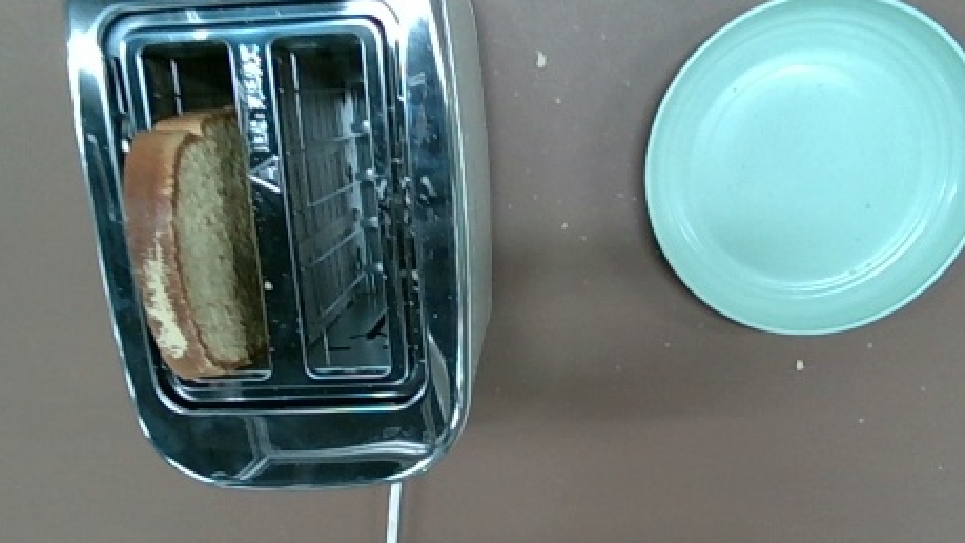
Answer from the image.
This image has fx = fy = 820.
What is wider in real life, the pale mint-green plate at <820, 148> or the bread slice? the pale mint-green plate
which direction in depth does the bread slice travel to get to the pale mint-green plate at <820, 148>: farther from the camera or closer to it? farther
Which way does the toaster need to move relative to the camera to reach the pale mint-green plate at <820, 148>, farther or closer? farther
